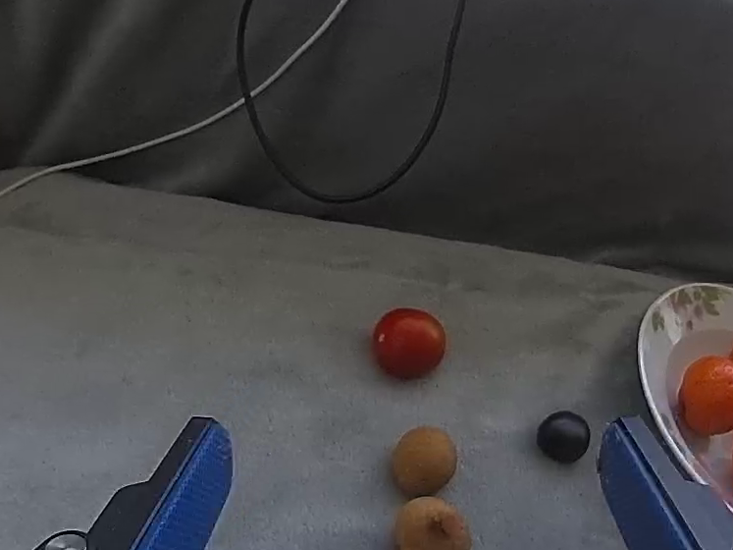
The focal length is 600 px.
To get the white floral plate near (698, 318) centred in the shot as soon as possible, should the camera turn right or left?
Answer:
right
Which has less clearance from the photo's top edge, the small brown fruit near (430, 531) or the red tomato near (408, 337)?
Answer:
the red tomato
